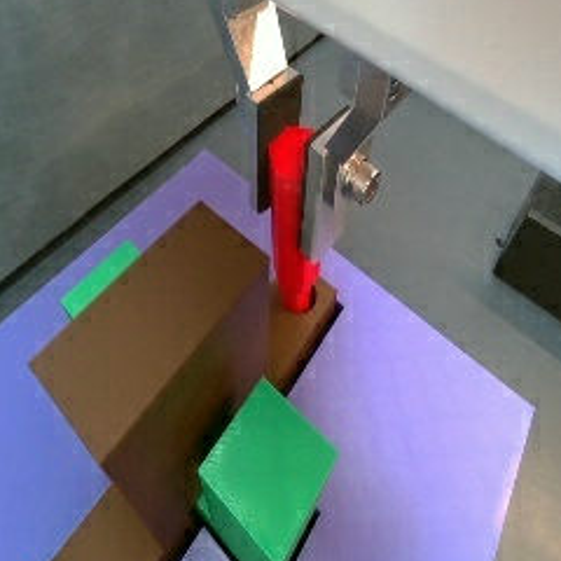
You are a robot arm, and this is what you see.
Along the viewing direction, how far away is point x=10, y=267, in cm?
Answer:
25.5 cm.
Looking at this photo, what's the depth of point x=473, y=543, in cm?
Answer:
14.8 cm.
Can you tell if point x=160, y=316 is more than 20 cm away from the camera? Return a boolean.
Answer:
False
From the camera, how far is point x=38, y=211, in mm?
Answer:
266 mm.
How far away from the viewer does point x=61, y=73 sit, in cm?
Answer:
27.7 cm.
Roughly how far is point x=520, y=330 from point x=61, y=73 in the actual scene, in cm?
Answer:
37.3 cm.
